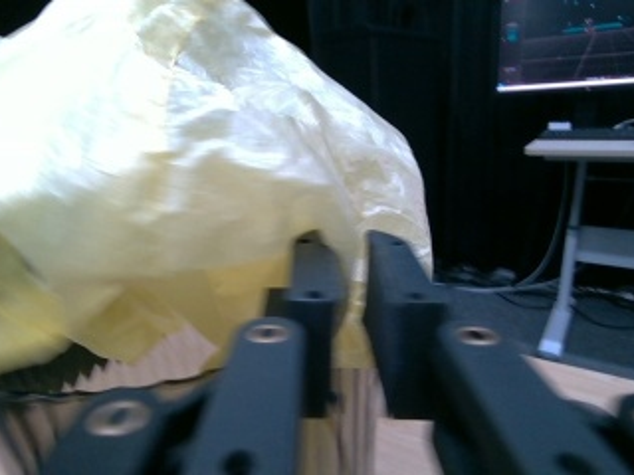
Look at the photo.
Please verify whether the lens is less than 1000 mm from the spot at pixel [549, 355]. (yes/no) No.
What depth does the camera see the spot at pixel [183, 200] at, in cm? Roughly 9.3 cm.
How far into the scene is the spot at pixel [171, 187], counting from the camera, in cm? Roughly 9.2 cm.
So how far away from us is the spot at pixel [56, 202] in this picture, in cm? Roughly 9.0 cm.
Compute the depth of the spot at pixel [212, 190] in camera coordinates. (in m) Roughly 0.095 m.
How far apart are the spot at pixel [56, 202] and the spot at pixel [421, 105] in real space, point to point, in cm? Roughly 183.3 cm.
